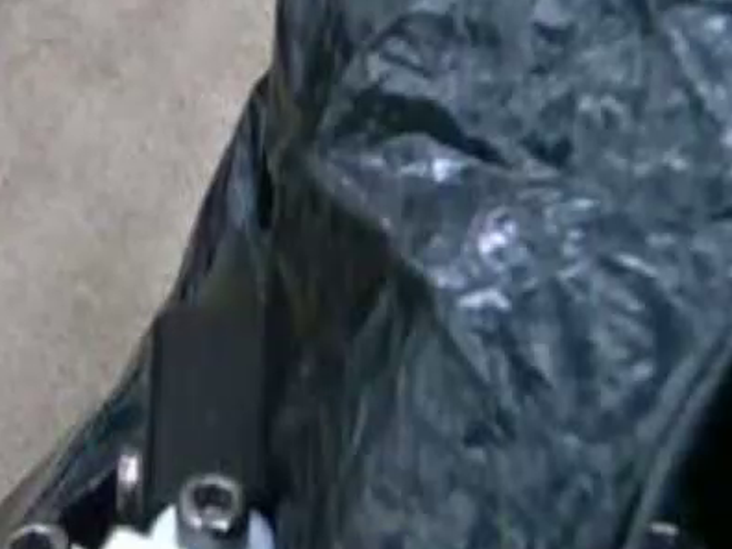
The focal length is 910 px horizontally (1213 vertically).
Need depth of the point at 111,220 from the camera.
511 millimetres
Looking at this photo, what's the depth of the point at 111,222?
510 millimetres
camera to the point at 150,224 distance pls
516 millimetres
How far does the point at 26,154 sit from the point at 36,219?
38 millimetres
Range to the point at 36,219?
500 millimetres
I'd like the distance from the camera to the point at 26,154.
519 millimetres
